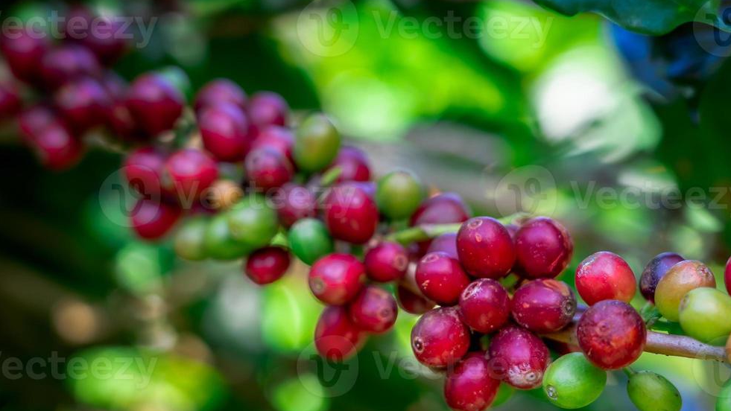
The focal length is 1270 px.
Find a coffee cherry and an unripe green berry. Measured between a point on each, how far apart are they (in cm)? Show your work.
Coffee cherry: pixel (612, 334), depth ≈ 26.2 cm
Unripe green berry: pixel (573, 381), depth ≈ 27.0 cm
Offset in the image plane ≈ 1.3 cm
Depth offset = 27.0 − 26.2 = 0.8 cm
Distance = √(offset in the image plane² + depth offset²) = √(1.3² + 0.8²) = 1.5 cm
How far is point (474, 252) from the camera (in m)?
0.289
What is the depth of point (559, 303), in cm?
27.7
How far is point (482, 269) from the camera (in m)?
0.291
